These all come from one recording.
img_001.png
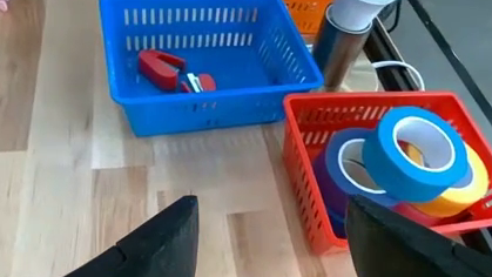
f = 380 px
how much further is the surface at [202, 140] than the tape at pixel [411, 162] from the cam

7.3 centimetres

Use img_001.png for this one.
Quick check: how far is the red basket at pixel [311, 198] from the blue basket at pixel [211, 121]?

9.9 centimetres

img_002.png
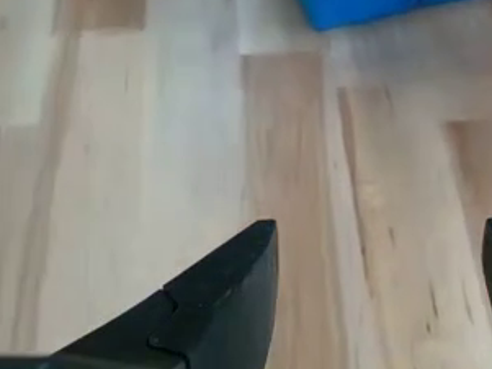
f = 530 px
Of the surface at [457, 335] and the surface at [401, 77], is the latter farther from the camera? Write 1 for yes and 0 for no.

1

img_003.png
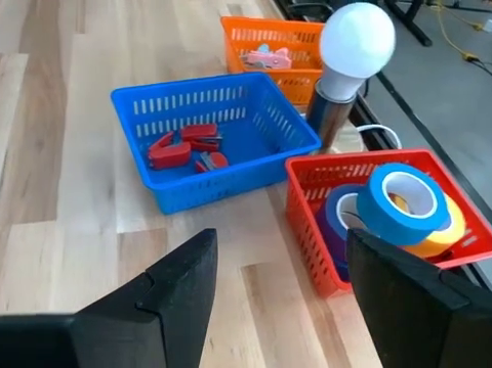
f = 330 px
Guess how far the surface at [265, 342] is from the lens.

23.3 centimetres

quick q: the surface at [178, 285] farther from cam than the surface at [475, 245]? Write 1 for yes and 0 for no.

0

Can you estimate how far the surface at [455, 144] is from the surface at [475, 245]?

199.1 centimetres

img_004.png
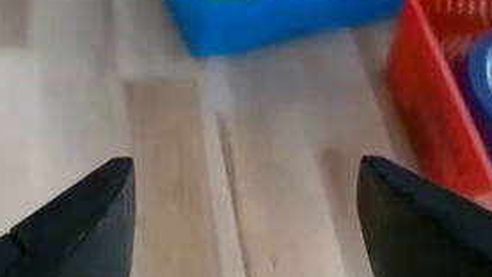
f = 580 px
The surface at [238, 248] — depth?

25.9 centimetres

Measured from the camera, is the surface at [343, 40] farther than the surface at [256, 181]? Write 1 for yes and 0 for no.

1

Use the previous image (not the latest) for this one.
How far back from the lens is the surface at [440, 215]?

23.4 centimetres

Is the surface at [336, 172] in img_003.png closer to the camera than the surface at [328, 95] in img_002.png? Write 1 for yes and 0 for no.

0

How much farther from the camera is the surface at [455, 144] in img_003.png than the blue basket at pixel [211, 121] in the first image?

163.4 centimetres

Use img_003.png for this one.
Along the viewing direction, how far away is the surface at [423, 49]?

270.5 centimetres

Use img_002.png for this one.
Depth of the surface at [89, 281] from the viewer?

21.9 centimetres

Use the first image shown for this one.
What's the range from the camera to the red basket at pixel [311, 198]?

24.3 centimetres

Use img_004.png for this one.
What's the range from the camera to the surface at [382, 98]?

31.8 centimetres

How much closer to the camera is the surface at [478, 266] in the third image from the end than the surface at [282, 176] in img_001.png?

9.1 centimetres

